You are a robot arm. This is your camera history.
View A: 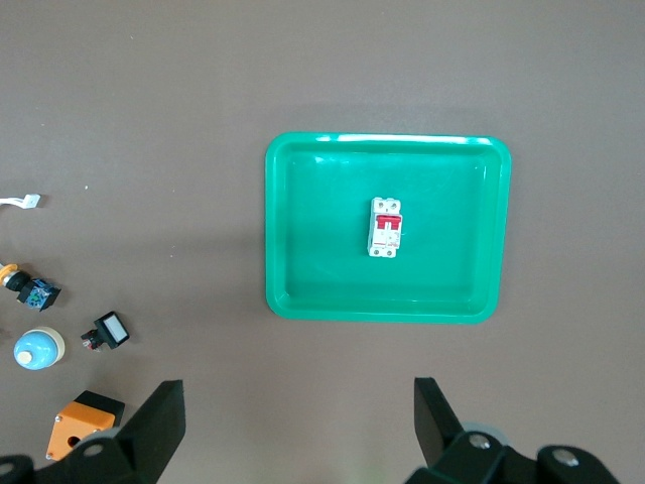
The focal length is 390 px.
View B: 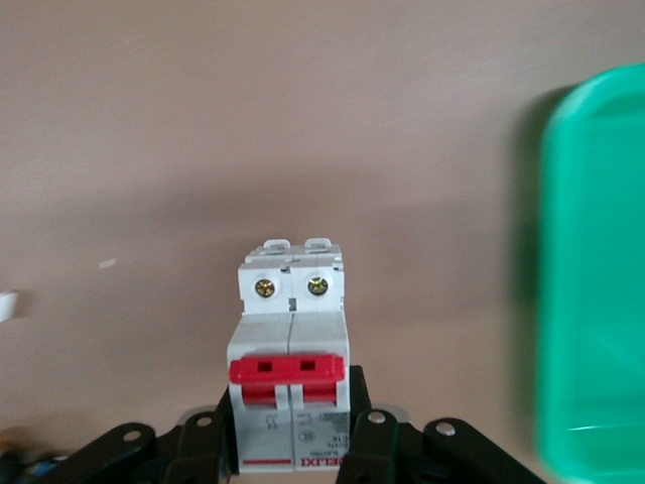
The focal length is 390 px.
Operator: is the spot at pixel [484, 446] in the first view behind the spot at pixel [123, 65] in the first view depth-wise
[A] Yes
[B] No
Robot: B
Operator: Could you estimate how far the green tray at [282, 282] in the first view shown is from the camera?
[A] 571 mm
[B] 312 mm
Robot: A
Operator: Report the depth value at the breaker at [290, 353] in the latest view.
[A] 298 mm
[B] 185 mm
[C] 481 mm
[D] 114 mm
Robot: D
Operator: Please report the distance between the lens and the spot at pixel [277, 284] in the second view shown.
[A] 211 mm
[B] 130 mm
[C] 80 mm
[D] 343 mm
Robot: B
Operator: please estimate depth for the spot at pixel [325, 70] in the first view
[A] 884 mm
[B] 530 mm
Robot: B
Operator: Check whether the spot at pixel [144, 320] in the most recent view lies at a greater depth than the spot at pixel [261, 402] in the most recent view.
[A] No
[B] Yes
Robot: B
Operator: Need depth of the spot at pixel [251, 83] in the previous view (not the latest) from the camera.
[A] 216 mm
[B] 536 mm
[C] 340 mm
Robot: B
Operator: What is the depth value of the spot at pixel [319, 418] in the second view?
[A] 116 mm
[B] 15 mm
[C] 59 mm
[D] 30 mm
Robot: A
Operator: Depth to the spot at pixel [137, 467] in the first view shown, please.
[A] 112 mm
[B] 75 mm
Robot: A
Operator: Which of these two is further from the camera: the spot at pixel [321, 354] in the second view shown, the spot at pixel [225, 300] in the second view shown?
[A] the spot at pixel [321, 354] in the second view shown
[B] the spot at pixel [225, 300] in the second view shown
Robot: B
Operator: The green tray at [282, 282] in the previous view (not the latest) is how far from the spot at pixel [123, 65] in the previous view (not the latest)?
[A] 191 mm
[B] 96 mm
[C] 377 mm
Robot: C
